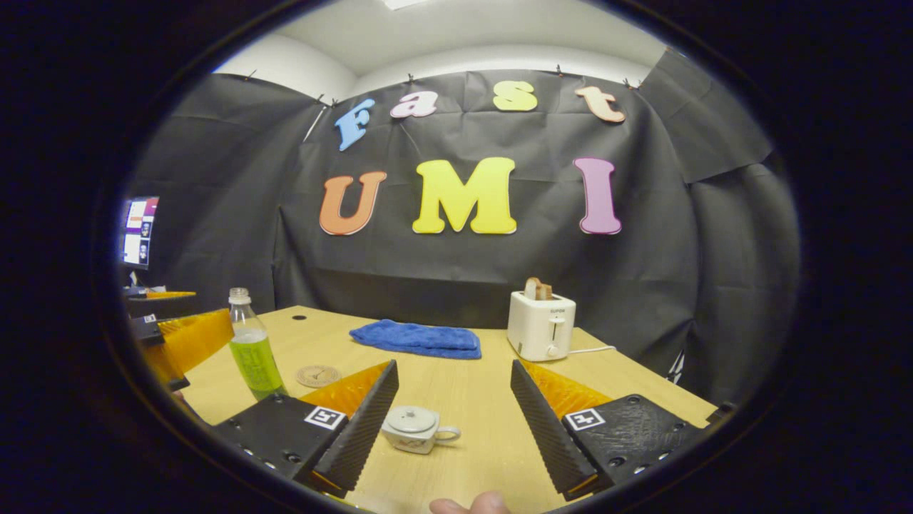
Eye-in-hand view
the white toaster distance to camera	48 centimeters
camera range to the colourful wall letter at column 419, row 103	82 centimeters
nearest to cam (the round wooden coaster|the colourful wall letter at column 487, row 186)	the round wooden coaster
